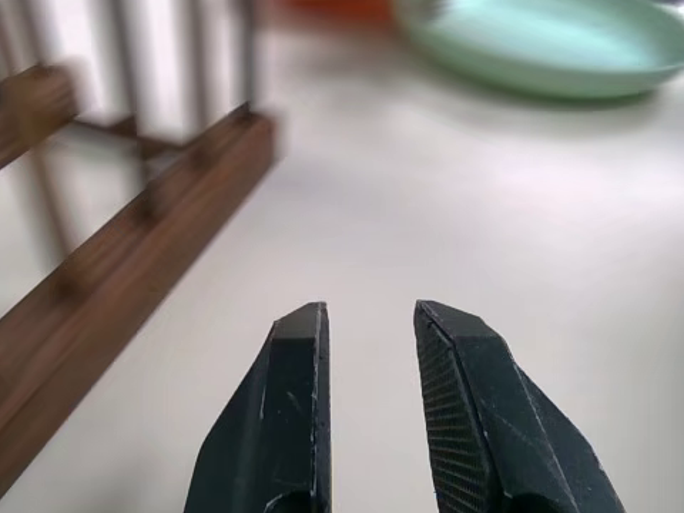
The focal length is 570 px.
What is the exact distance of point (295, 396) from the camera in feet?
0.225

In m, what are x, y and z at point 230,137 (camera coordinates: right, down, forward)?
(-0.045, -0.048, 0.227)

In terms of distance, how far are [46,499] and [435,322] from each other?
0.369ft

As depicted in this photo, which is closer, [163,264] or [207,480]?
[207,480]

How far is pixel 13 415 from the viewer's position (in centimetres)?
13.0

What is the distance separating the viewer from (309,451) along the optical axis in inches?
2.42

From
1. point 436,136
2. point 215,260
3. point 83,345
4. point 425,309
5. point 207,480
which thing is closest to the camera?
point 207,480

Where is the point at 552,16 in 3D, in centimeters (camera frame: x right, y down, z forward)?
(16.2, -18.6, 44.3)

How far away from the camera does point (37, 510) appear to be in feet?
0.434

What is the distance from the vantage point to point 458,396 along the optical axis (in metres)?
0.071

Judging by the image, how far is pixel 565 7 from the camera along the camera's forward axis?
44.9 cm

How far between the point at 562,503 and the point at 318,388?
3.0 cm

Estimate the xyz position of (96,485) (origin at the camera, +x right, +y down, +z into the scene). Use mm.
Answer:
(-63, 59, 139)

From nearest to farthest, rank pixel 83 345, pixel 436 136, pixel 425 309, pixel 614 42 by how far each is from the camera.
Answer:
pixel 425 309, pixel 83 345, pixel 436 136, pixel 614 42

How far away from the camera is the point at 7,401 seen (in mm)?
131

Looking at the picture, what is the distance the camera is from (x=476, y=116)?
31.2cm

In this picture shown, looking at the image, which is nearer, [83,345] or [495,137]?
[83,345]

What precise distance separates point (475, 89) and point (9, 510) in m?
0.308

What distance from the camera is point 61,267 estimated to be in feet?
0.519

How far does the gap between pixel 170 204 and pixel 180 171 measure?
0.069 ft

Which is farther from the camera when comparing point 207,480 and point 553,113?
point 553,113

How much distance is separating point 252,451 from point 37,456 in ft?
0.362

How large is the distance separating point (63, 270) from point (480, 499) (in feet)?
0.453
